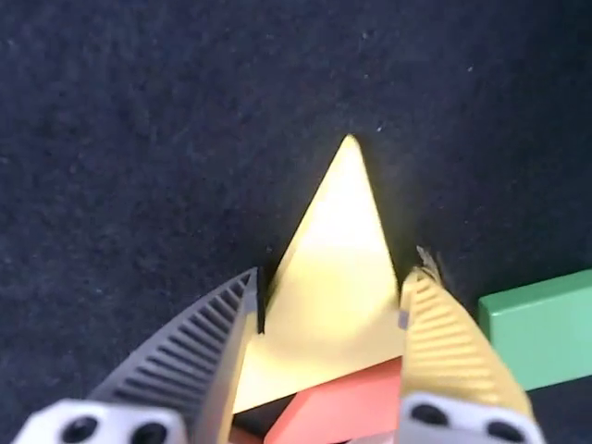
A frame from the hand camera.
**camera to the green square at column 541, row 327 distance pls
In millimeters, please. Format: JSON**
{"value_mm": 122}

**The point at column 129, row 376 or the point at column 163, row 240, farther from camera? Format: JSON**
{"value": "point at column 163, row 240"}

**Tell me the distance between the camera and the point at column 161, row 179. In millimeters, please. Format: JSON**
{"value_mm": 106}

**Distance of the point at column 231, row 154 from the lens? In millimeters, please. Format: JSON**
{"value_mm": 103}

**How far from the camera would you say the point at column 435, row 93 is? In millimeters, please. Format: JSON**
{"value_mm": 97}

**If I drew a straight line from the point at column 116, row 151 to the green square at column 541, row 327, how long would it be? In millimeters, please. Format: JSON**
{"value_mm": 126}

